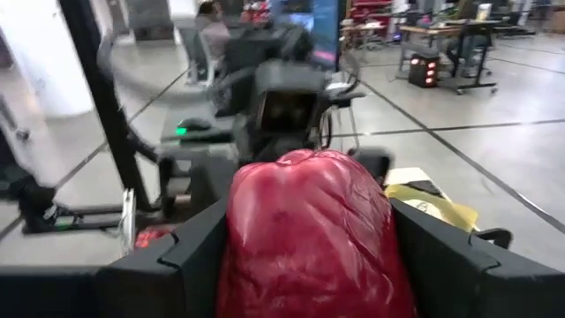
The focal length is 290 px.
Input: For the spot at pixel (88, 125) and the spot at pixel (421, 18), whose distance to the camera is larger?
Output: the spot at pixel (421, 18)
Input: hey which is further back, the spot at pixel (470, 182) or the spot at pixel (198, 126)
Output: the spot at pixel (470, 182)
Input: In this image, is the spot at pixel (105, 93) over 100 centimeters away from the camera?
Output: no
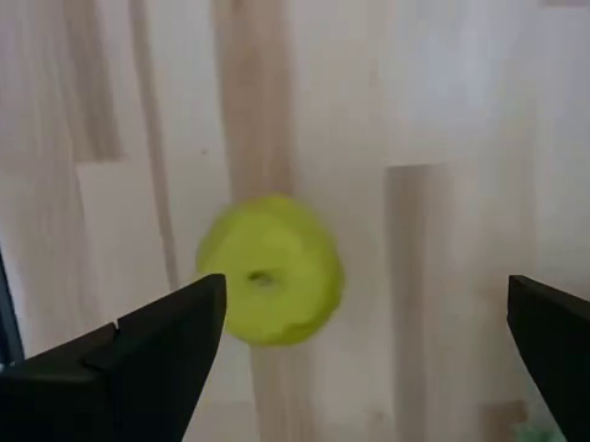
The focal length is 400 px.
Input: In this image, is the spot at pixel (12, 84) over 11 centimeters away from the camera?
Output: yes
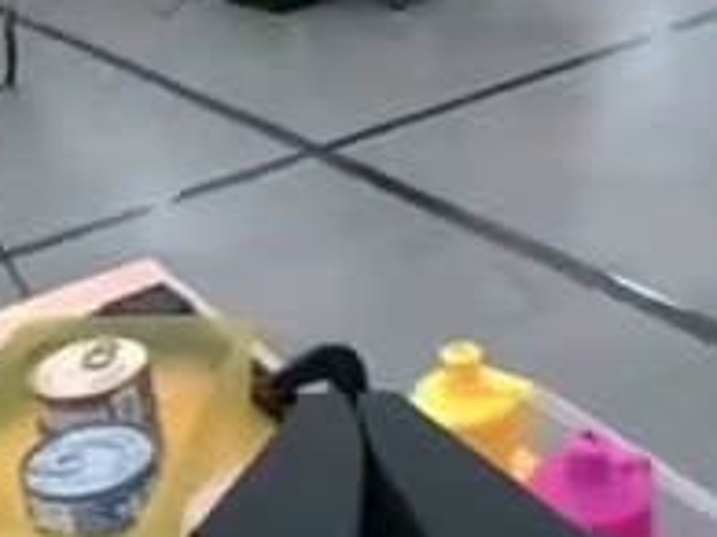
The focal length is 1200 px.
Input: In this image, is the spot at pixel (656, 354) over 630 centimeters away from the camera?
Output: no
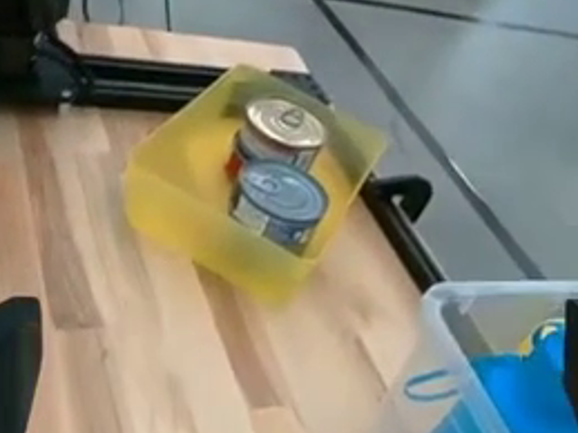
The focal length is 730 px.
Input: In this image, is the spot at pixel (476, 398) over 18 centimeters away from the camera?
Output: yes
